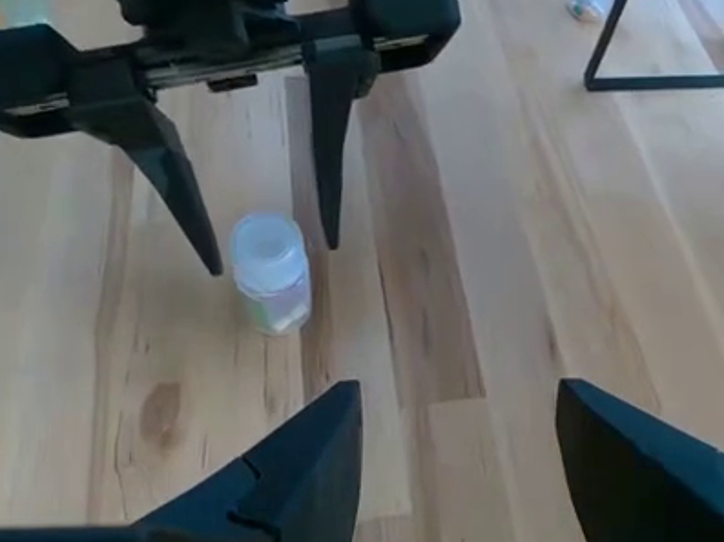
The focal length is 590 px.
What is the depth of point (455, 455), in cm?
27.6
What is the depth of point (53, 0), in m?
0.402
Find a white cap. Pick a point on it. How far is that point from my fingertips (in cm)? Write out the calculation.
Where the fingertips would meet: at (468, 403), depth ≈ 10.9 cm
White cap: at (268, 258), depth ≈ 25.0 cm
Ahead = object depth - fingertip depth = 25.0 - 10.9 = 14.1 cm
Right of the fingertips ≈ -7.1 cm
Down from the fingertips ≈ -3.7 cm
Distance = √(ahead² + right² + down²) = √(14.1² + (-7.1)² + (-3.7)²) = 16.2 cm
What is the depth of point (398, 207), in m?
0.345
